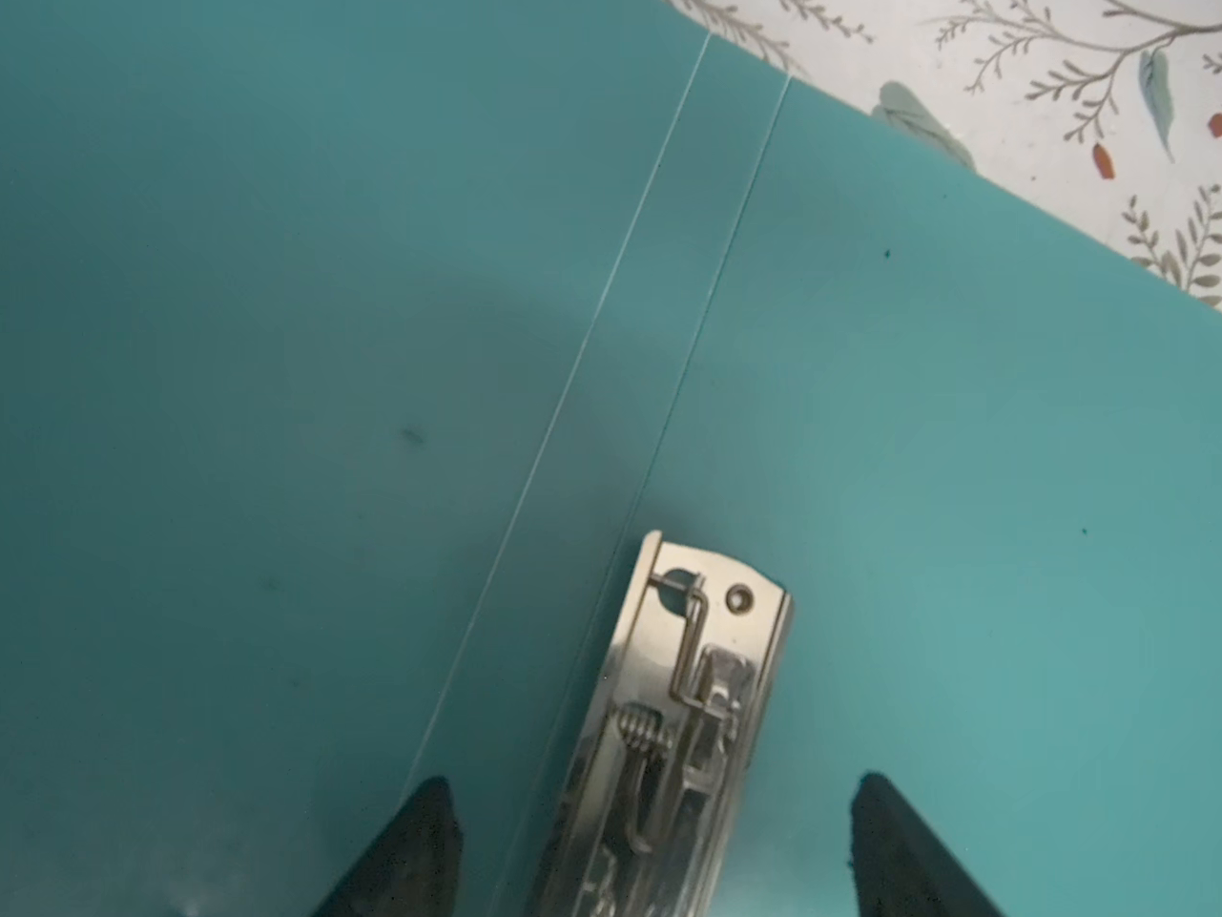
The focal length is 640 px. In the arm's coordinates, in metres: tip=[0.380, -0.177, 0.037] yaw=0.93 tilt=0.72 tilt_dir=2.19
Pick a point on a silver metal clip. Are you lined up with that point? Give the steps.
Silver metal clip: pixel (647, 806)
Going straight down, the gripper lands at: (623, 789)
Gap right in the image ≈ 0.004 m
Gap up in the image ≈ -0.003 m
Image right, in the arm's axes = (cos(yaw), sin(yaw)) = (cos(0.93), sin(0.93)) = (0.598, 0.802)
Image up, in the arm's axes = (-sin(yaw), cos(yaw)) = (-0.802, 0.598)
Move = gap right · image right + gap up · image up = 0.004 · (0.598, 0.802) + (-0.003) · (-0.802, 0.598) = (0.005, 0.001) m
Goal = tip + move = (0.380, -0.177) + (0.005, 0.001) = (0.385, -0.176) m
Length of the move = √(0.005² + 0.001²) = 0.005 m
Lined up (within 0.02 m)? 0.005 < 0.02, so yes
